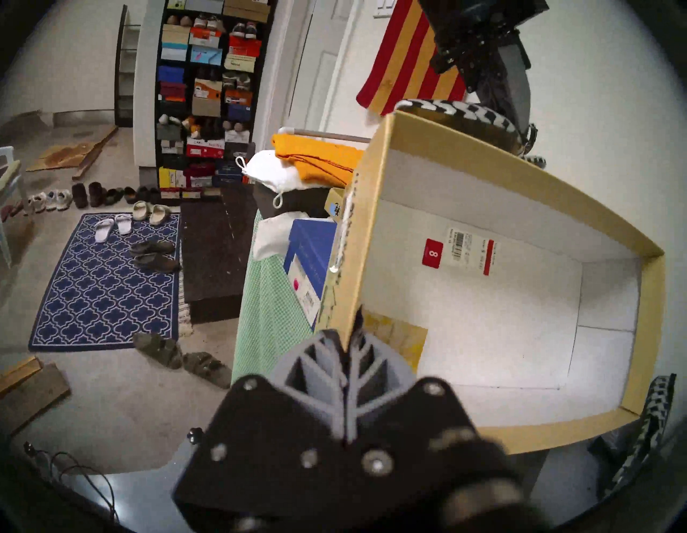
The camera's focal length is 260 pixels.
Work out whether the spot at pixel 277,386 or the spot at pixel 501,357 is the more distant one. the spot at pixel 501,357
Work out whether the spot at pixel 451,193 or the spot at pixel 485,360 is the more distant one. the spot at pixel 485,360
Work out whether the spot at pixel 537,231 or the spot at pixel 149,215 is the more distant one. the spot at pixel 149,215
Taking depth into account, what's the distance between the spot at pixel 451,193 and the spot at pixel 277,386? 17.7 cm
Give me the depth of the spot at pixel 326,257. 32.9 cm
How distant is the spot at pixel 485,360 from the spot at pixel 537,231? 12.9 cm
